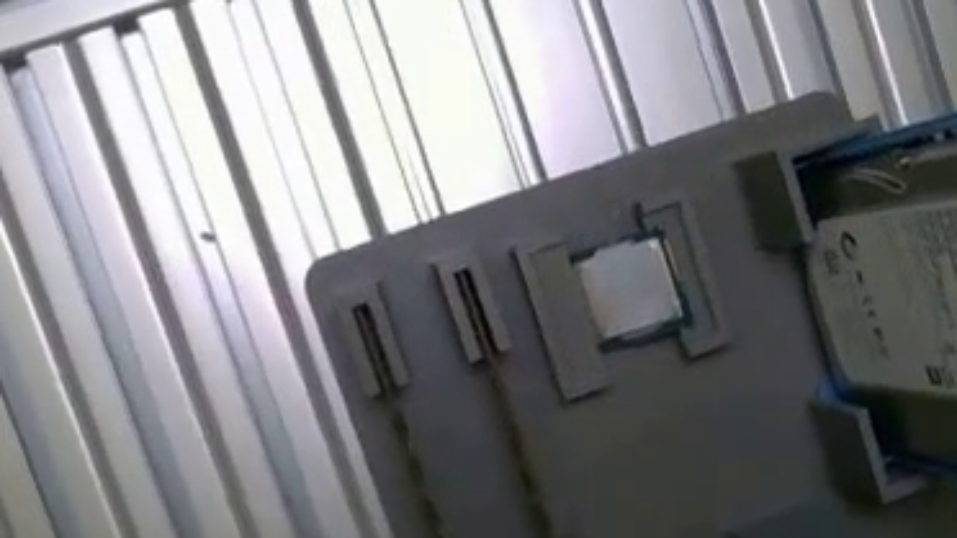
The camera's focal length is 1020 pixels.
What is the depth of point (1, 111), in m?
0.35
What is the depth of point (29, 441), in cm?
35.9
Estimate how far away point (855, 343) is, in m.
0.35
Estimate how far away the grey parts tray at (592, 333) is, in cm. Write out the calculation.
Physical size ~ 16.8 cm
Edge pixels: (390, 519), (824, 373)
Size in pixels = sqrt((824 - 390)**2 + (519 - 373)**2) = 458 px
Distance from the camera = focal length * physical size / size in pixels = 1020 * 16.8 / 458 = 37.4 cm
